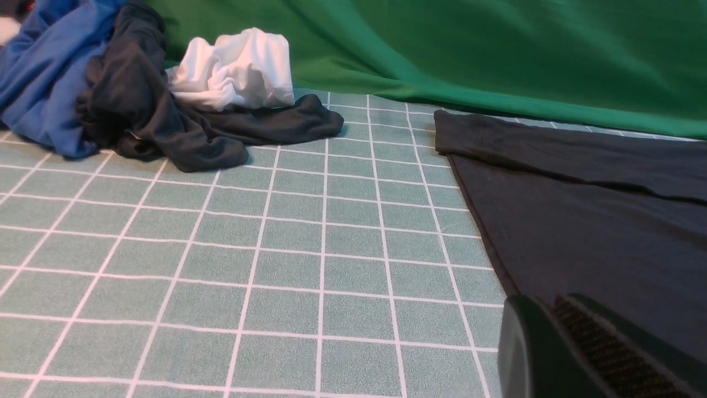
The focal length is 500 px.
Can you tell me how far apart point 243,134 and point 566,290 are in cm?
31.4

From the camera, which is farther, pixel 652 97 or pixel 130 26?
pixel 652 97

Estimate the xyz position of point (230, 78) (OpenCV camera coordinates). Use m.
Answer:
(-0.118, -0.120, 0.471)

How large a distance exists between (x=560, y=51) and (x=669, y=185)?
0.200 m

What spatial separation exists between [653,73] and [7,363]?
0.705 metres

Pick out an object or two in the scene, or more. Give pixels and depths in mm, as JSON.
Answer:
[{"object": "blue cloth", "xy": [38, 82], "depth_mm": 427}]

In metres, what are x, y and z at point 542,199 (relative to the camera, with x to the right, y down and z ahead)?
(0.174, -0.005, 0.466)

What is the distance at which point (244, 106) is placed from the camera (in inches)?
19.42

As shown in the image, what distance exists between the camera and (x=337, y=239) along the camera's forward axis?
0.383 m

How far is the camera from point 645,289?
0.372 metres

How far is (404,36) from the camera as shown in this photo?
596 mm

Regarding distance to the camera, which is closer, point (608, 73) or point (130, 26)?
point (130, 26)

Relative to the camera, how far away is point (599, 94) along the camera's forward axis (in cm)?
63.7

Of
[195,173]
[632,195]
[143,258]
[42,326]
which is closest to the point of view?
[42,326]

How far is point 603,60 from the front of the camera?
0.613 m

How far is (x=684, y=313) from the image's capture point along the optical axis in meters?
0.354

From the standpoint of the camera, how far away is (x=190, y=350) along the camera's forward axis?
281 millimetres

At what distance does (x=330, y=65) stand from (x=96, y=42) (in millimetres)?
257
